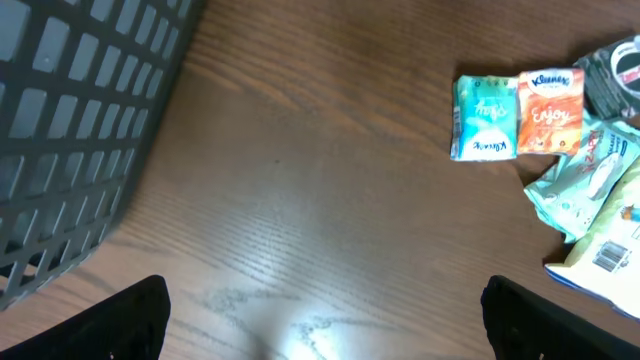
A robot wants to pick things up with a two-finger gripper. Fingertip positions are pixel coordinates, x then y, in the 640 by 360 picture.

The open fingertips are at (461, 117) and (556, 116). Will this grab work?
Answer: No

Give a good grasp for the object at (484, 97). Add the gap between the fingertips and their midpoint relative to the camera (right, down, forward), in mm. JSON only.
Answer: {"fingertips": [[506, 70], [506, 166]], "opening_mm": 90, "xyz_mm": [174, -59, 305]}

